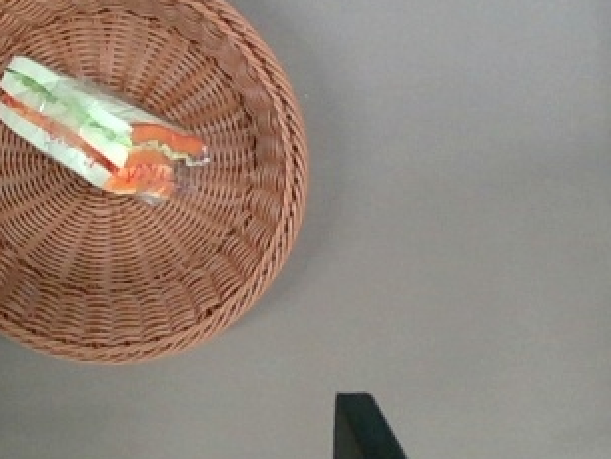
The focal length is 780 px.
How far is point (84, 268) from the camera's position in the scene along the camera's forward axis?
1.951 ft

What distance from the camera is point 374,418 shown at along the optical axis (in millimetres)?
141

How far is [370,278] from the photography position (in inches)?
24.96

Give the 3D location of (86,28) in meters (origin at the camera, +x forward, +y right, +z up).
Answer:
(0.541, -0.159, 0.146)

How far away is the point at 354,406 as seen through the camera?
0.146 meters

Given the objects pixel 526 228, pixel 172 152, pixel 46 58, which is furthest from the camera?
pixel 526 228

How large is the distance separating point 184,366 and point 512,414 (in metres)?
0.273

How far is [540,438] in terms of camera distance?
0.689 m

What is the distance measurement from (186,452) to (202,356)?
8.9cm

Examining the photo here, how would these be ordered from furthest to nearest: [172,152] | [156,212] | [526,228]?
[526,228], [156,212], [172,152]

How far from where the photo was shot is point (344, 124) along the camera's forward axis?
594mm

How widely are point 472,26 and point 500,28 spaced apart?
2.1 cm

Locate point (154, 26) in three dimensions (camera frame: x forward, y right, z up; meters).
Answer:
(0.544, -0.110, 0.147)

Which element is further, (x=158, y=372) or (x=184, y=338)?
(x=158, y=372)

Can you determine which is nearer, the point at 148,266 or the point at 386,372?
the point at 148,266

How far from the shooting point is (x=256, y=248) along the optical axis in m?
0.570

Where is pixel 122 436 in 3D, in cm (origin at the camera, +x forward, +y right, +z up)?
(65.8, -15.5, -17.3)

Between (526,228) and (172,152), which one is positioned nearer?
(172,152)

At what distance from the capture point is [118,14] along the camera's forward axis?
0.539 m

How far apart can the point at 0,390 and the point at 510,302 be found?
423mm

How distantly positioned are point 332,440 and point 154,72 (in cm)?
34.0

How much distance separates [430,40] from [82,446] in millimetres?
436

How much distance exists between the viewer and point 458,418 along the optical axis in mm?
678
